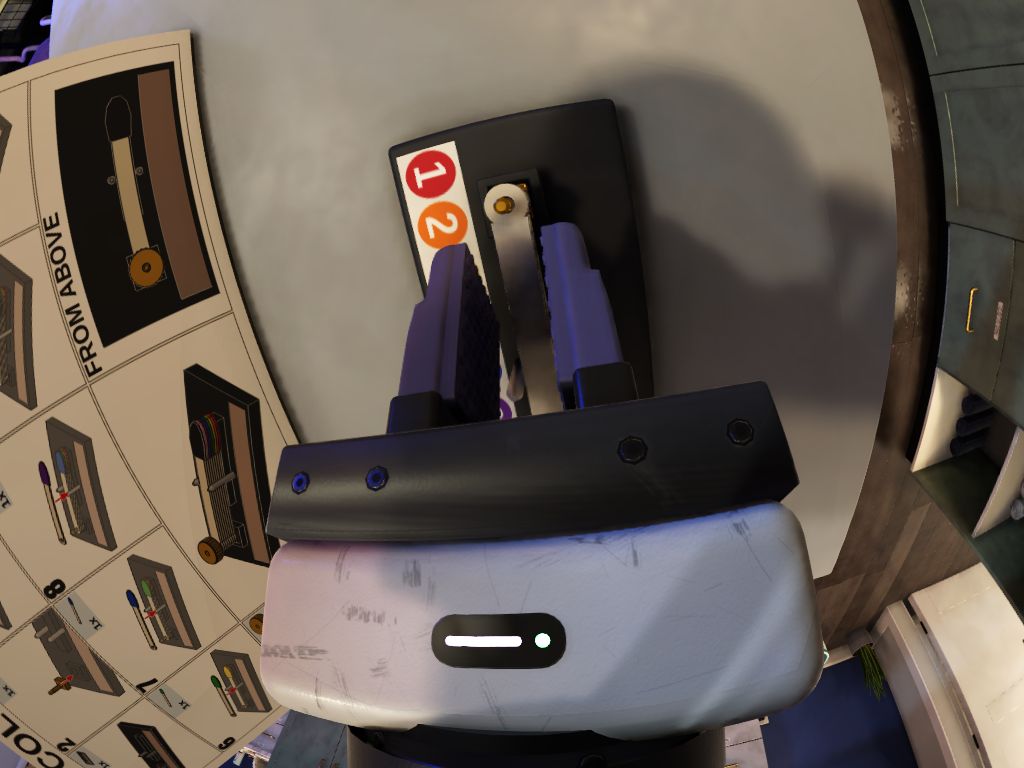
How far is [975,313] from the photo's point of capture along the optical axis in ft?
2.071

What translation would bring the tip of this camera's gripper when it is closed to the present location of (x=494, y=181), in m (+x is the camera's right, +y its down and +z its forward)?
(-0.008, -0.041, 0.012)

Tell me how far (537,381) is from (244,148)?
0.606ft

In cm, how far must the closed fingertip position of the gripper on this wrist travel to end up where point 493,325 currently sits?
1.6

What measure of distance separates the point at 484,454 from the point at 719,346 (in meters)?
0.153

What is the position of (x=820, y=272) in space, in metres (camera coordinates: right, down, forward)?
(0.145, -0.052, 0.157)

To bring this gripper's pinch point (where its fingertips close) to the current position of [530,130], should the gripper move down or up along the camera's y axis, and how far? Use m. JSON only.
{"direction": "up", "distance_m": 0.061}

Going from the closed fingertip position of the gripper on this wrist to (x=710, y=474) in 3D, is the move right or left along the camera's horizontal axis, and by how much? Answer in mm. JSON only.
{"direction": "right", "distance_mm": 28}

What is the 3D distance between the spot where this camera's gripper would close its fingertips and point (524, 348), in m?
0.028

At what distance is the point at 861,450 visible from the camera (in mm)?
193

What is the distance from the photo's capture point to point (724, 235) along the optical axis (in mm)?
158

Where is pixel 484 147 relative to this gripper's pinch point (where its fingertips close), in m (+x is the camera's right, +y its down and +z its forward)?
(-0.012, -0.056, 0.013)

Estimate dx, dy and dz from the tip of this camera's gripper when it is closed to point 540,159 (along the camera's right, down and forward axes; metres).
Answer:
(0.009, -0.051, 0.013)

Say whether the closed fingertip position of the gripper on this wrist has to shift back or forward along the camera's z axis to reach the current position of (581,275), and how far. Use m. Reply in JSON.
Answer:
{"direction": "back", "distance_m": 0.033}

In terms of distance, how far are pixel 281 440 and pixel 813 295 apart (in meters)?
0.289

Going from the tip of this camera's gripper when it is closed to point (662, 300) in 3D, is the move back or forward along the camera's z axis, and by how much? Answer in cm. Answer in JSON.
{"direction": "forward", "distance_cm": 4.7}

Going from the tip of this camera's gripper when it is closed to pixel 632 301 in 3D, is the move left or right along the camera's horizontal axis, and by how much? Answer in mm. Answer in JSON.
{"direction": "right", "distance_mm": 46}

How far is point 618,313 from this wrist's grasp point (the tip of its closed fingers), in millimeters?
54

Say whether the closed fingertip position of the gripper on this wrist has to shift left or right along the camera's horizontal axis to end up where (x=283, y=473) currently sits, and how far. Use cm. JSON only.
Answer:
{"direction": "left", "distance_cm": 4.8}

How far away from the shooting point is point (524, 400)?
0.184m
